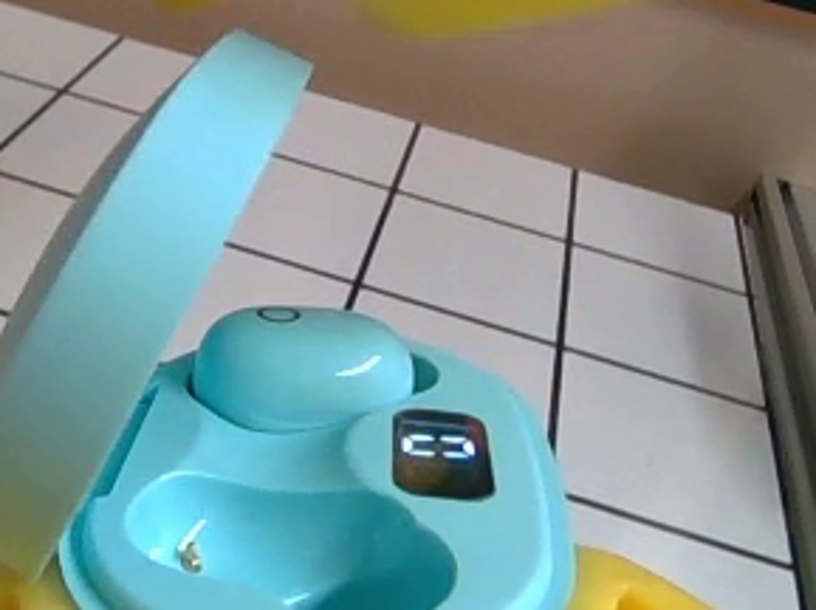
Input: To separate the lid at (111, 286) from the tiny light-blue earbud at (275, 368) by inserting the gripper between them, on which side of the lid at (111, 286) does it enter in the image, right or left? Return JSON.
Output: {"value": "right"}
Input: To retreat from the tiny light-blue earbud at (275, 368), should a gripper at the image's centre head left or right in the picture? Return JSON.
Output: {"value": "right"}
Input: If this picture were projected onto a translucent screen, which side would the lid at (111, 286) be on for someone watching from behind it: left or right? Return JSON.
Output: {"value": "right"}
